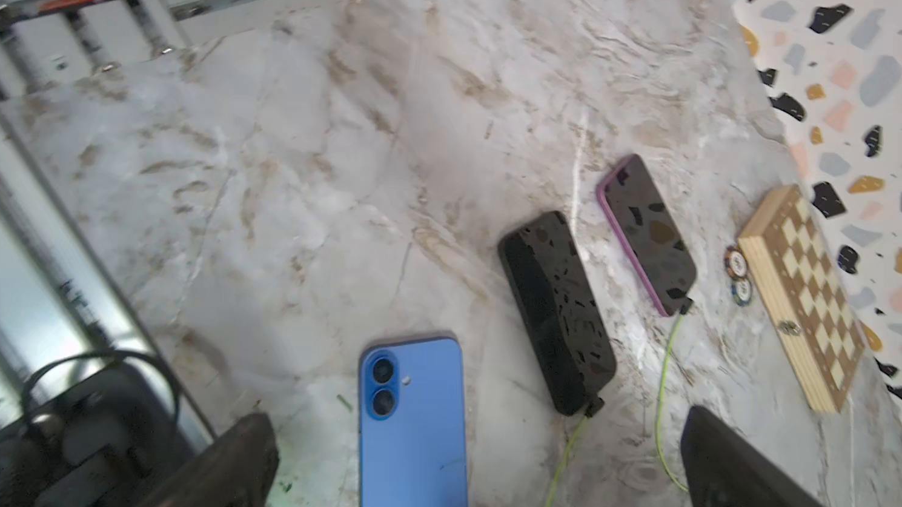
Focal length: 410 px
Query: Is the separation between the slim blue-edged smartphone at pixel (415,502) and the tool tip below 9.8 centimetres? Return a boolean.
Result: false
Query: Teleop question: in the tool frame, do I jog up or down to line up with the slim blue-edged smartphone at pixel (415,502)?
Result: down
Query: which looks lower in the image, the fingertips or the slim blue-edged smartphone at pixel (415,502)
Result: the slim blue-edged smartphone at pixel (415,502)
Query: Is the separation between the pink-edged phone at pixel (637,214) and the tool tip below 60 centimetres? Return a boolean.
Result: true
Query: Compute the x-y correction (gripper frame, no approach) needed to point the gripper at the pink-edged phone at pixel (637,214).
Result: right 15.2 centimetres and down 10.0 centimetres
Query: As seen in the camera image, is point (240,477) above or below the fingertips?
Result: below
